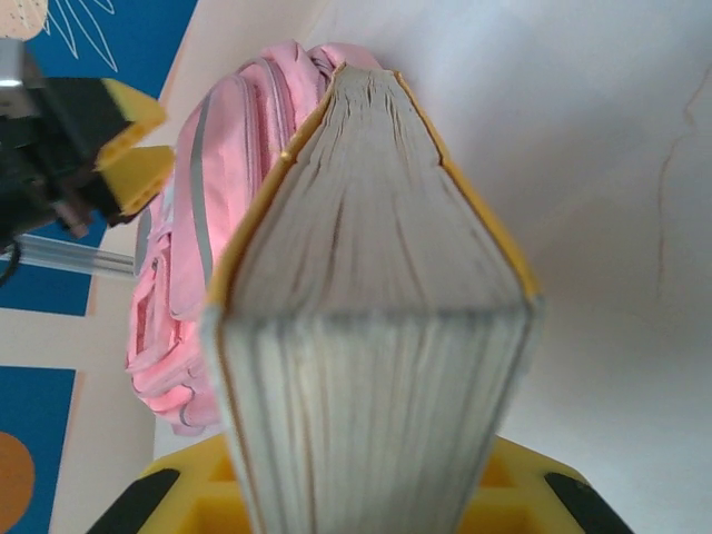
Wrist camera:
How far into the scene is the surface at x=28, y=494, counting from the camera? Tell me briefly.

Estimated at 0.673 metres.

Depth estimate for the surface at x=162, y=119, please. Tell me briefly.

It's roughly 0.301 metres from the lens.

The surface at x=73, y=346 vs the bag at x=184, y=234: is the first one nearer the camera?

No

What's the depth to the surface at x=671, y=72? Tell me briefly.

The camera is 0.199 metres from the surface at x=671, y=72.

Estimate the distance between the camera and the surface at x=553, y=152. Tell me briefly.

0.240 metres or so.

